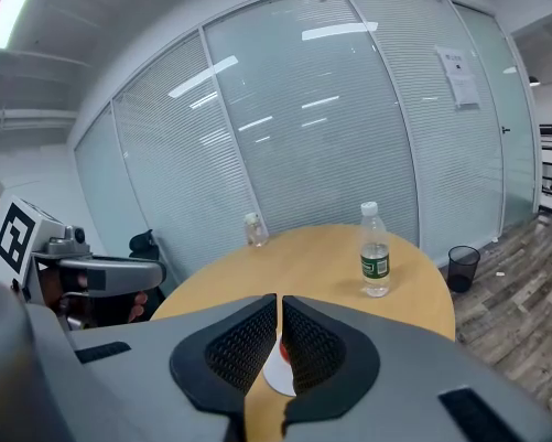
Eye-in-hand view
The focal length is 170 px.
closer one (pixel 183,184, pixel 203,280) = pixel 203,280
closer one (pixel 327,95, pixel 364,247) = pixel 364,247
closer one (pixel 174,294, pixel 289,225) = pixel 174,294
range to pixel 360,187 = 37.6 in
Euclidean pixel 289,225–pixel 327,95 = 33.5 in
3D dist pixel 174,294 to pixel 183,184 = 30.6 in
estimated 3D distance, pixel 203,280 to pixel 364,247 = 27.2 in
